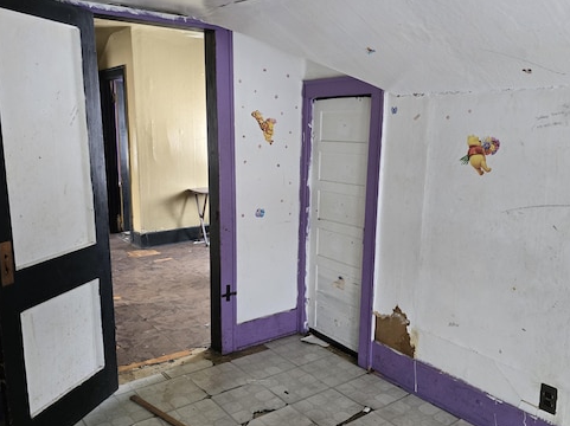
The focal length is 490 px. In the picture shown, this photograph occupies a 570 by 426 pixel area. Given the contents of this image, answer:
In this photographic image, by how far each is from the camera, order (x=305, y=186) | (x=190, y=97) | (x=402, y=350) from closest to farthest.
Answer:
(x=402, y=350)
(x=305, y=186)
(x=190, y=97)

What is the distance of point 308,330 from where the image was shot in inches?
141

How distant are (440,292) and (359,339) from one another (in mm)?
735

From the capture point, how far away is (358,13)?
2110mm

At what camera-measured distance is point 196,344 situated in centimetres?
338

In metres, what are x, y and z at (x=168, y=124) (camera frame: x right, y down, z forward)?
(-1.41, -1.07, 6.00)

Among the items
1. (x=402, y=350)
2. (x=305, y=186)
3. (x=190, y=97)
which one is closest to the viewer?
(x=402, y=350)

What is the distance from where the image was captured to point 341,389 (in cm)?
284

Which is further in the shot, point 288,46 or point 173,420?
point 288,46

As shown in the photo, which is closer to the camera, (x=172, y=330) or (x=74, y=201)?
(x=74, y=201)

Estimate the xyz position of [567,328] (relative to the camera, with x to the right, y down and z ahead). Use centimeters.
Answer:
(123, 50, 211)

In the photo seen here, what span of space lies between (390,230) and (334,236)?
53 centimetres

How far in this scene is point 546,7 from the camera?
162cm

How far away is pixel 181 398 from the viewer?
2.73 meters

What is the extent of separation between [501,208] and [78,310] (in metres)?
2.14

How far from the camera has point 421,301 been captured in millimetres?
2717

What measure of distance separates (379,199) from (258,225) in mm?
854

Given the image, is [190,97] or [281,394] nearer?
[281,394]

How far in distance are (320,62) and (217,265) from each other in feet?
4.65

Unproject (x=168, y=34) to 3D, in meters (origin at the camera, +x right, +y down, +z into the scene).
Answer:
(-1.35, -2.08, 5.76)

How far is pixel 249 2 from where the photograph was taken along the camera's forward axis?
2415 millimetres

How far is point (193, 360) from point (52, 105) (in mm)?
1766

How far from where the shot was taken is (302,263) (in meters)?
3.52
